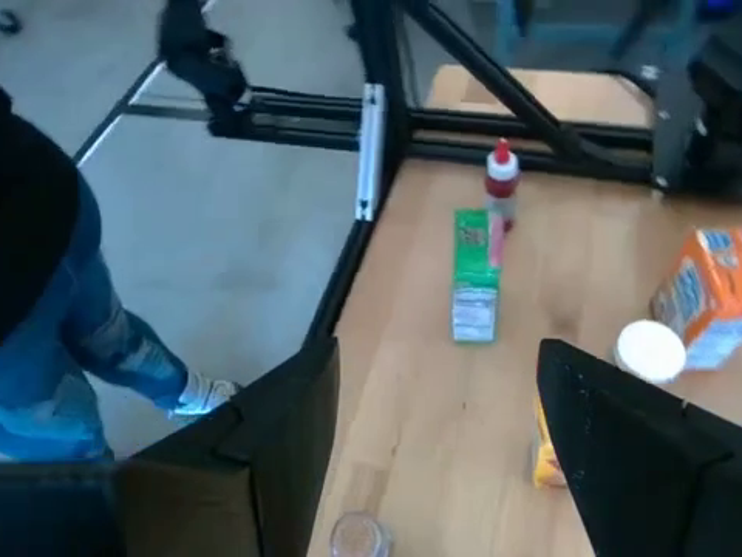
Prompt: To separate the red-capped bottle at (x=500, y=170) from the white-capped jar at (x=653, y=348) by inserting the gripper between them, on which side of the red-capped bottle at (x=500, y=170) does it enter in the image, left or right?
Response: right

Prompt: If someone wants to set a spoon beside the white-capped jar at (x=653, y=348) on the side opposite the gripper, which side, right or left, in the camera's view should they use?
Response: right

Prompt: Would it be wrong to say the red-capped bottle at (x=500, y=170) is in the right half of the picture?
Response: no

